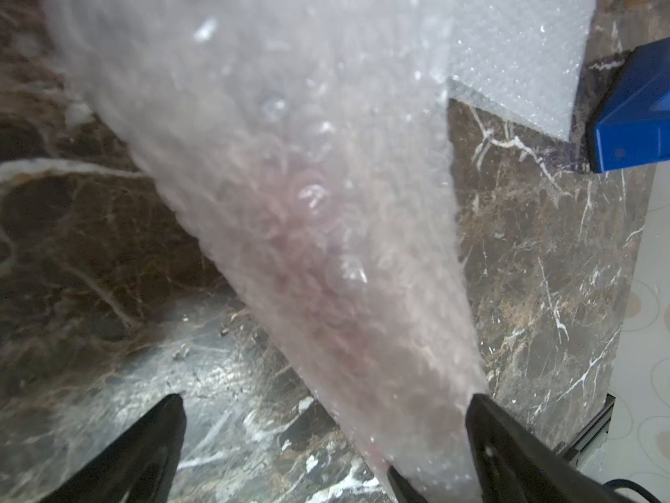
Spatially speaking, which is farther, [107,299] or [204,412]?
[204,412]

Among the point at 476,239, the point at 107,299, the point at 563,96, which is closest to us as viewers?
the point at 107,299

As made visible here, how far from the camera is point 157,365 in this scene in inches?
4.49

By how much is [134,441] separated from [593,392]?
68.5 centimetres

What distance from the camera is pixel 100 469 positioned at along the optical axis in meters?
0.063

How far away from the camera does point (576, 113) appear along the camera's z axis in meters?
0.299

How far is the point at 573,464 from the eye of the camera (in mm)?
484

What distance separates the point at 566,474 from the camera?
66 mm

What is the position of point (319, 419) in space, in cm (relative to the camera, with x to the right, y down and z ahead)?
(-1.0, 9.4, 16.7)

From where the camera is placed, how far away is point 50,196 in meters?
0.089

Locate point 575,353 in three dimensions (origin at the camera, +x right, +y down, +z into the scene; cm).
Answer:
(34.2, 13.6, 41.6)

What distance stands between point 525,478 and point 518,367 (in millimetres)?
295

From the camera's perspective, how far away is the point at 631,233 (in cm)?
48.2

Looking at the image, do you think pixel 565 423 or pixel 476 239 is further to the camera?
pixel 565 423

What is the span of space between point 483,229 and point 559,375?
29.9 cm

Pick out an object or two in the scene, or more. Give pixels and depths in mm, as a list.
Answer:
- blue tape dispenser (656, 109): 287 mm

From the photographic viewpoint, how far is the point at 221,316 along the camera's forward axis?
126mm

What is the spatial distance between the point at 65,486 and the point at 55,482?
0.071 meters
